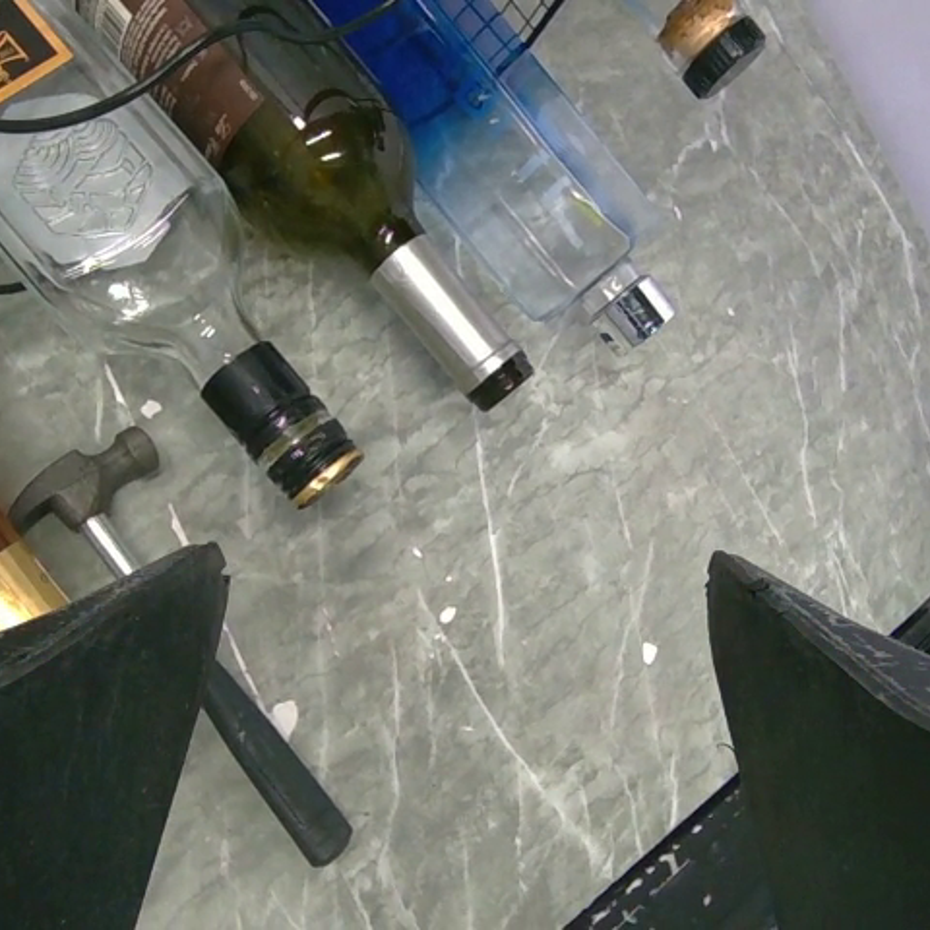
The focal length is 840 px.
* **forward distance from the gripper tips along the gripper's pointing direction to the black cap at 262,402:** 10.1 cm.
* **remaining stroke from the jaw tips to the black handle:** 1.7 cm.
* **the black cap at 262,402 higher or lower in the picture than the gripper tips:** Higher.
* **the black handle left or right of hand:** Left.
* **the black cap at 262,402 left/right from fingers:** 6.9 cm to the left.
